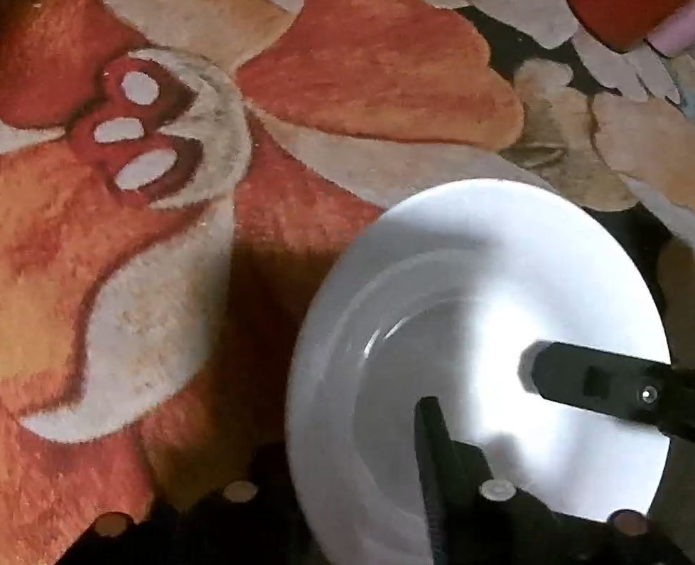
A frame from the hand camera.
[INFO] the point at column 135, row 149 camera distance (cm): 13.4
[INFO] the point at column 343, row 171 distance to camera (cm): 15.3
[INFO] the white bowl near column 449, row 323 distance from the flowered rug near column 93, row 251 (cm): 11.4
